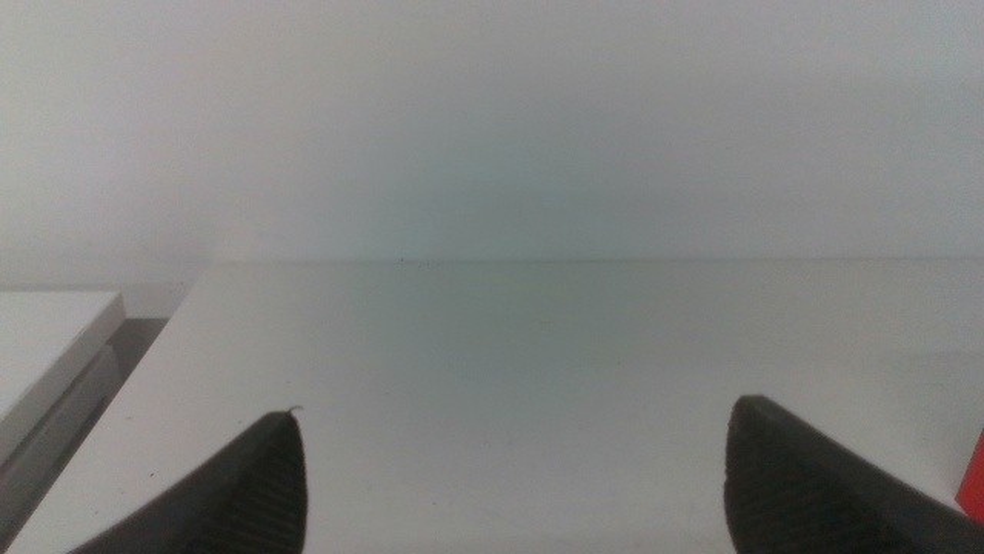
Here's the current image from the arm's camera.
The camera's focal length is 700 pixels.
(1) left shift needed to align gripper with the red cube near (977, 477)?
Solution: No.
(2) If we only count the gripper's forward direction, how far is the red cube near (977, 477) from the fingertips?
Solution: That'd be 19.5 centimeters.
